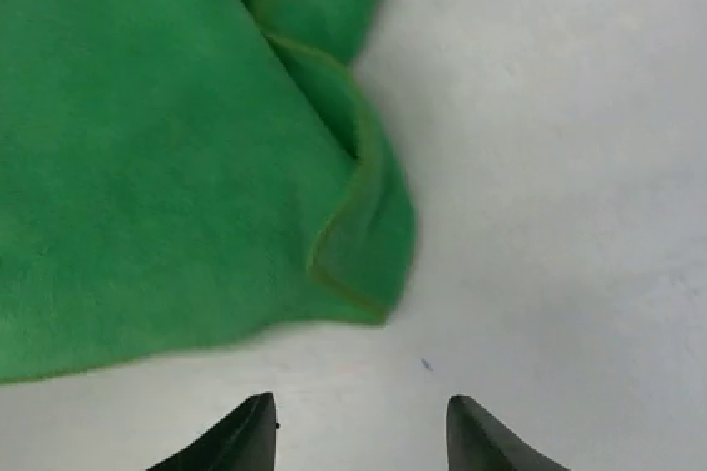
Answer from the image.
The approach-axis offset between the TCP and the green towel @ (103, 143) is 12.4 cm.
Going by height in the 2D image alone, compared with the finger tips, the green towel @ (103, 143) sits higher.
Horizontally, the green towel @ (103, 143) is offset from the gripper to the left.
